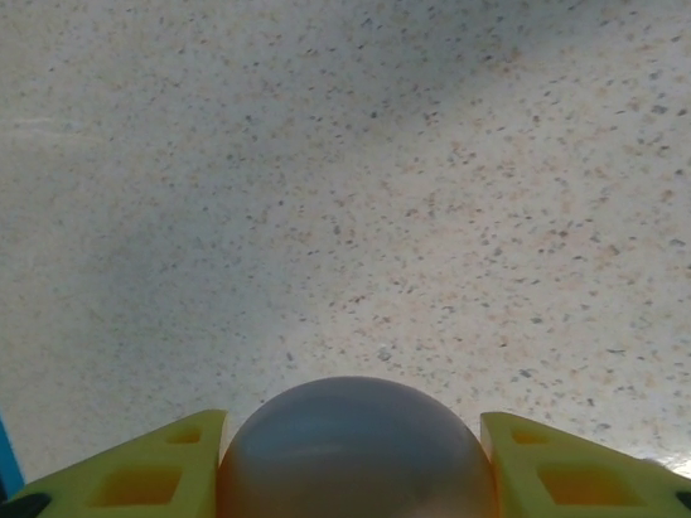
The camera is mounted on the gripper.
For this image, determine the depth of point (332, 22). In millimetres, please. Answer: Roughly 247 millimeters.
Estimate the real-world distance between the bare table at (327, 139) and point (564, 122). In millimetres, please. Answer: Roughly 116 millimeters.
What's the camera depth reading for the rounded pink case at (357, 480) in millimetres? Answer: Roughly 76 millimeters.
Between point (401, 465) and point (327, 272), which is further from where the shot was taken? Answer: Point (327, 272).
